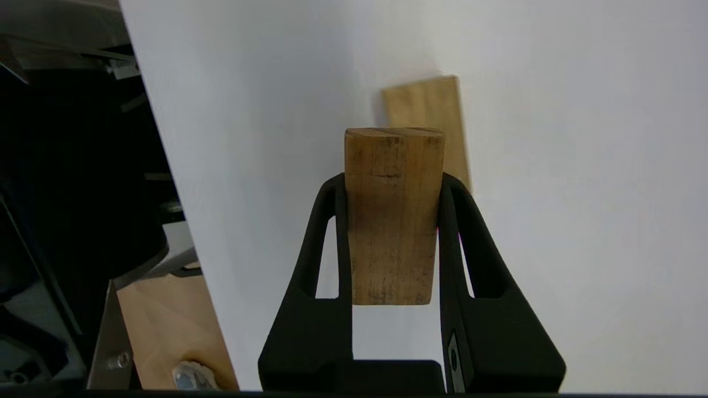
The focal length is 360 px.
Can you tell how far the point at (540, 277) is from the camera? [metres] No need to be exact.

~0.21 meters

Camera distance of the rectangular block seen at (393, 220)? [metres] No need to be exact. (Use 'unknown' if it's out of view.)

~0.13 meters

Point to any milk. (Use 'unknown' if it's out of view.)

unknown

Can you tell me whether the point at (281, 45) or the point at (438, 324) is closer to the camera?

the point at (281, 45)

Point to the paler tan oblong block, then give the depth in metres. (Use 'unknown' if it's out of view.)

(428, 115), 0.17 meters

